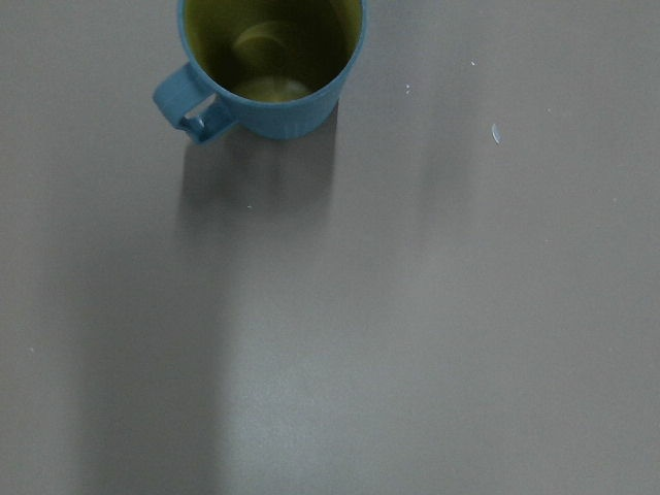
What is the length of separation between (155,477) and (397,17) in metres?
0.345

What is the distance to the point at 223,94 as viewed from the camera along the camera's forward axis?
21.6 cm

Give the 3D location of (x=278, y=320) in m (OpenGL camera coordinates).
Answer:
(-0.035, -0.050, -0.319)

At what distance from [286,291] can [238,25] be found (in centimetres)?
16.9

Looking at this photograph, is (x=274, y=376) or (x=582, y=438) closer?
(x=274, y=376)

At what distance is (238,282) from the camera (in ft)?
1.035

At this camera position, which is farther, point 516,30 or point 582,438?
point 582,438

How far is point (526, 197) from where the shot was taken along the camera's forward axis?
33.0 centimetres

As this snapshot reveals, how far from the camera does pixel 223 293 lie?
0.315 meters

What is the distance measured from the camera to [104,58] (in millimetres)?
300

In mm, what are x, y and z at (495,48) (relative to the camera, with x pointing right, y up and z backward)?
(111, 133, -321)

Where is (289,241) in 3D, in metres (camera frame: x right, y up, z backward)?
(-0.028, 0.003, -0.317)

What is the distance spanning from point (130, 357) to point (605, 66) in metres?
0.377

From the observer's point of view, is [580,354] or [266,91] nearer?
[266,91]

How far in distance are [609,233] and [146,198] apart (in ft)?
1.042

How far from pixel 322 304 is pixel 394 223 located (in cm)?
7.4

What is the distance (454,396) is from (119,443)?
0.228 m

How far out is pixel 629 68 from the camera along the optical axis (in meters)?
0.330

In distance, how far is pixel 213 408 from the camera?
0.318 meters

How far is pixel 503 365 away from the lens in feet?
1.100

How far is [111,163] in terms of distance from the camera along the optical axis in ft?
0.996
